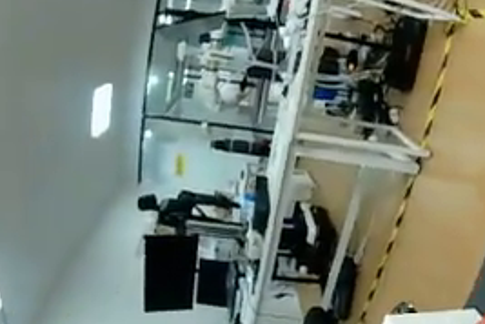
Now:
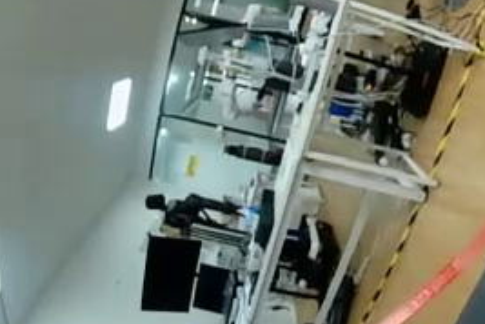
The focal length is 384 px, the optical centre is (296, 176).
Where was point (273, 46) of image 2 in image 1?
[251, 36]
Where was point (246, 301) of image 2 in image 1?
[249, 291]
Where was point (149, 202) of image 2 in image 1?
[142, 204]
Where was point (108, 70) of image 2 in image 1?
[87, 76]
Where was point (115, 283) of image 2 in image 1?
[115, 289]
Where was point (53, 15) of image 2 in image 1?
[29, 25]
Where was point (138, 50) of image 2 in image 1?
[116, 54]
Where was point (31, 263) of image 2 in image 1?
[30, 277]
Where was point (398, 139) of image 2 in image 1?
[386, 114]
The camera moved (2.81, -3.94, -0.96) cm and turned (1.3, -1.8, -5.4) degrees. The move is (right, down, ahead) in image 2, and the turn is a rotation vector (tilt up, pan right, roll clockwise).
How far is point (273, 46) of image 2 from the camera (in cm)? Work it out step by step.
In image 1: (251, 36)
Lens distortion: too large to triangulate
Depth: about 292.2 cm
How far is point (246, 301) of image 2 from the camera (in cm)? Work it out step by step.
In image 1: (249, 291)
Lens distortion: too large to triangulate
Depth: about 226.4 cm
